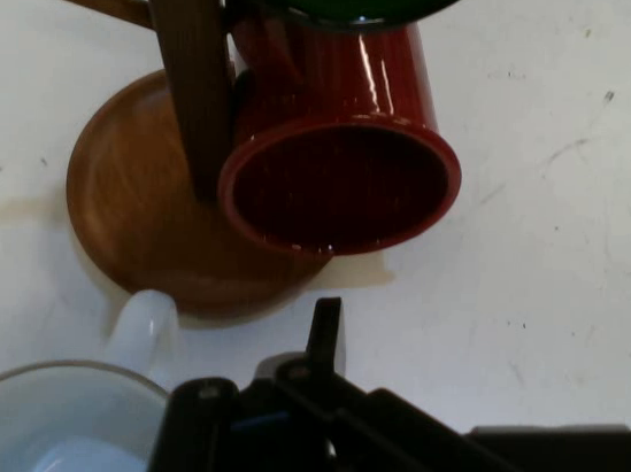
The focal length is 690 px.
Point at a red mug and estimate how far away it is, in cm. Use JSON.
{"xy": [340, 167], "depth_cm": 34.2}
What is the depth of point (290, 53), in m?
0.254
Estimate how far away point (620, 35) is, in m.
0.454
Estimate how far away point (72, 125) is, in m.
0.388
